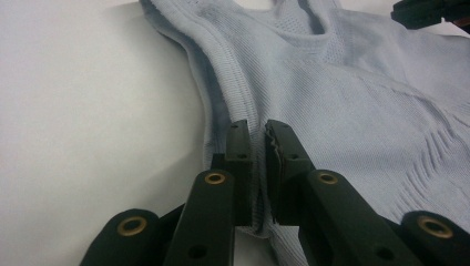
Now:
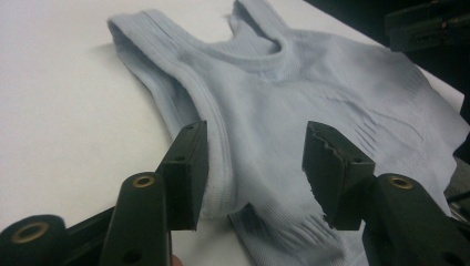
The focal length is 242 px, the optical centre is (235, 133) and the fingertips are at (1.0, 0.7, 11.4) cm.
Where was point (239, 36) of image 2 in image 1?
[282, 6]
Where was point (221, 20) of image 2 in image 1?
out of view
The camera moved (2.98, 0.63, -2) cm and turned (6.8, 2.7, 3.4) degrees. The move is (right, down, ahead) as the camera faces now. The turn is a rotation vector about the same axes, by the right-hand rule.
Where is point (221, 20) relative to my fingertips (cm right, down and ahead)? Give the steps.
In image 1: out of view, so can't triangulate
Depth by eye ≈ 31.9 cm
Right of the camera = (x − centre x) × depth / focal length = (221 − 235) × 31.9 / 242 = -1.8 cm
Down from the camera = (y − centre y) × depth / focal length = (20 − 133) × 31.9 / 242 = -14.9 cm
From the fingertips = (right, down, depth) − fingertips = (-1.8, -14.9, 31.9) − (1.0, 0.7, 11.4) = (-2.8, -15.6, 20.5) cm
Would the fingertips close on that exact spot? no
